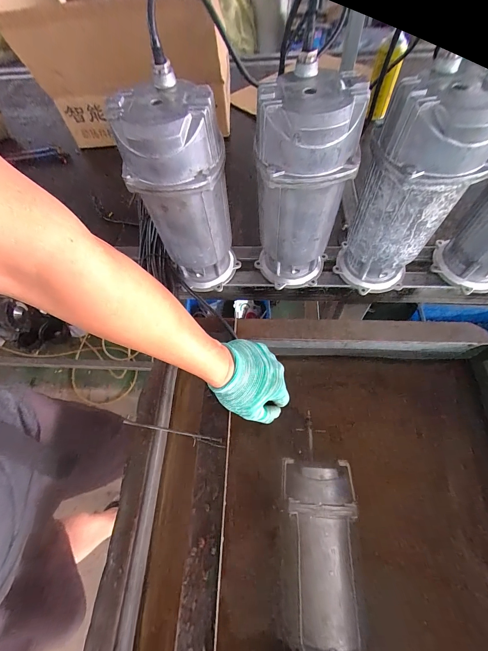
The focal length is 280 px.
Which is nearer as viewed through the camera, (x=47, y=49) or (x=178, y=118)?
(x=178, y=118)

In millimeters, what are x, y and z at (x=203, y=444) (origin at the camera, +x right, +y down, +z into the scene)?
(-59, 174, 411)

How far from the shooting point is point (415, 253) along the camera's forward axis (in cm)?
44.3

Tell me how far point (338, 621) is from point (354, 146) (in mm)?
617

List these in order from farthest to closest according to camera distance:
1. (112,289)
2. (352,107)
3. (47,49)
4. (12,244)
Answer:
(47,49) → (352,107) → (112,289) → (12,244)

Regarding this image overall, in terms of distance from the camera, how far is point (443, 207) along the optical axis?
0.361m

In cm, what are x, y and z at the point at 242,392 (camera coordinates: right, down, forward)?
(-0.2, 8.9, 37.3)

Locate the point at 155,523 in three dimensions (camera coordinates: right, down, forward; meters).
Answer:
(-0.154, 0.344, 0.488)

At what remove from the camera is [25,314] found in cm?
139.7

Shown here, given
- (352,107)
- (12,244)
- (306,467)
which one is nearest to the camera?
(12,244)

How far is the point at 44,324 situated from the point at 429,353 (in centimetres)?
161.6

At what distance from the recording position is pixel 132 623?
360 millimetres

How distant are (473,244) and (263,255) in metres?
0.357

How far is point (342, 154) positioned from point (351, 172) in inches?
0.91

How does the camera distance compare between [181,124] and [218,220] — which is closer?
[181,124]

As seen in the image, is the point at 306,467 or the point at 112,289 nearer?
the point at 112,289

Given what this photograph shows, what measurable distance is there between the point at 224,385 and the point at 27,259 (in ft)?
0.812

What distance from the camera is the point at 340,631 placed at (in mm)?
379

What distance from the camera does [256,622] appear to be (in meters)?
0.400

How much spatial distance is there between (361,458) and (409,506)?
0.327 ft

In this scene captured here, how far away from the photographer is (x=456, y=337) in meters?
0.474

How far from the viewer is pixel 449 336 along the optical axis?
0.475 metres

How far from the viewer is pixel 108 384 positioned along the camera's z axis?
132.7 cm
